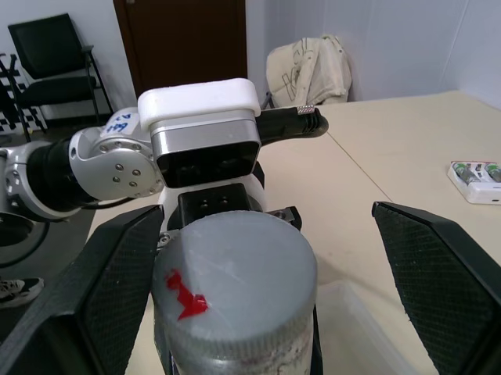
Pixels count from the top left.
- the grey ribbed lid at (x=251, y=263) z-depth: 0.081 metres
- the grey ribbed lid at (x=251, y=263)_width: 0.044 metres
